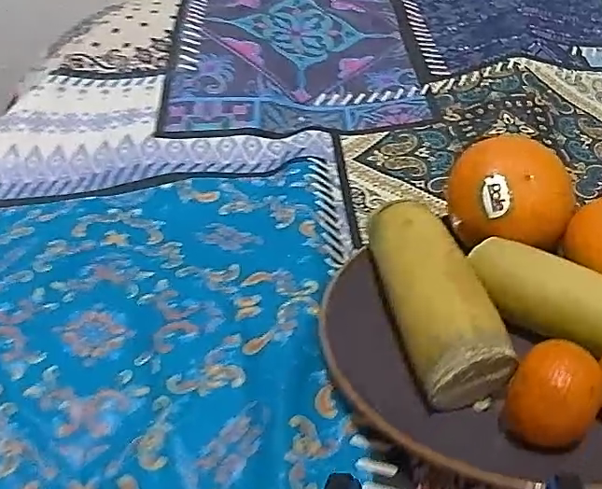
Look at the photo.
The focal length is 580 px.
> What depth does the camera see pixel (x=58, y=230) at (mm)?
314 millimeters
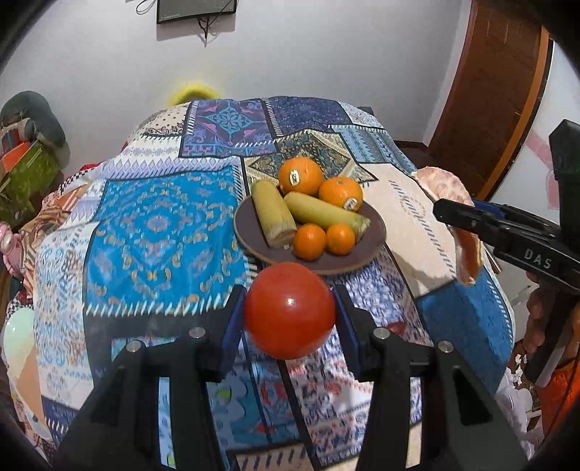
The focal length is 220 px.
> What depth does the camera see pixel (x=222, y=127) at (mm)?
440 millimeters
